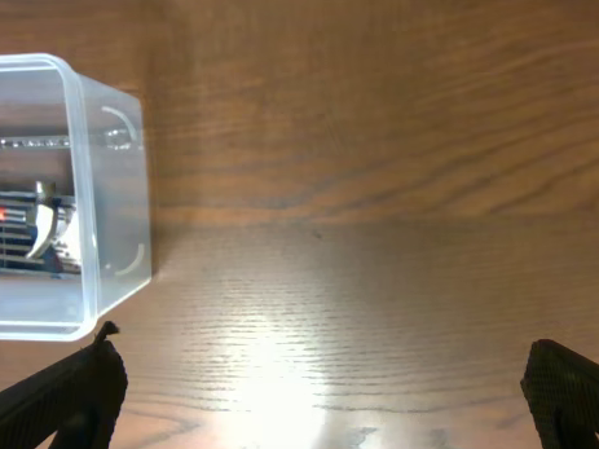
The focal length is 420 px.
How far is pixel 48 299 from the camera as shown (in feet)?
1.27

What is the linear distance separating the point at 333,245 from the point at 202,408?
0.20m

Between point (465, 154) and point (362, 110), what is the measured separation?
85 millimetres

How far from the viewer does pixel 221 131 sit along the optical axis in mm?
347

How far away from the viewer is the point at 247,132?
34.3 cm

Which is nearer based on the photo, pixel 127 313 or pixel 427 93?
pixel 427 93

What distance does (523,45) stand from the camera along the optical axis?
0.29 meters

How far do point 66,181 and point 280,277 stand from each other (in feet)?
0.68

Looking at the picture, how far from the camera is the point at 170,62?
34.7cm

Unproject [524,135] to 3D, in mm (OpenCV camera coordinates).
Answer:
(168, -67, 303)

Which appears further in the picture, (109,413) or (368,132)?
(368,132)

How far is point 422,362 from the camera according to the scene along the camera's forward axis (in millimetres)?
342

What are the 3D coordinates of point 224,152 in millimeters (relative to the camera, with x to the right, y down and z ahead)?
(-61, -60, 349)

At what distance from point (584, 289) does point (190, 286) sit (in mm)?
319

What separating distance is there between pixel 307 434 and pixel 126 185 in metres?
0.26

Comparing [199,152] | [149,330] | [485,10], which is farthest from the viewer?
[149,330]

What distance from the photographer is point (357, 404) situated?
1.176ft

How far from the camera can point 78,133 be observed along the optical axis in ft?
0.91

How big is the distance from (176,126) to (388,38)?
0.604 ft

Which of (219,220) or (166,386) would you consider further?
(166,386)

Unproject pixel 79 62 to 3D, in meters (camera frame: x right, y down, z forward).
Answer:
(-0.186, -0.137, 0.362)

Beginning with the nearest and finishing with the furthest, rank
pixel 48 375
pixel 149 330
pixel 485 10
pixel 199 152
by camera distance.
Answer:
pixel 48 375 < pixel 485 10 < pixel 199 152 < pixel 149 330

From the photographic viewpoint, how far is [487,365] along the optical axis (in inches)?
13.09
